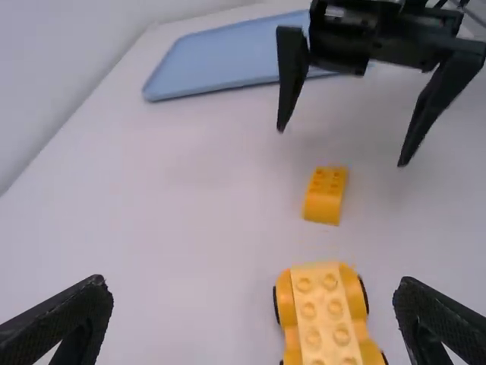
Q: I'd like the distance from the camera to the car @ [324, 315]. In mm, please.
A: 176 mm
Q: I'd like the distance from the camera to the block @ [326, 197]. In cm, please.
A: 26.0 cm
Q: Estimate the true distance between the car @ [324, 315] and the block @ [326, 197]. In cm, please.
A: 11.0 cm
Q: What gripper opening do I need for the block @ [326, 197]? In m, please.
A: 0.032 m
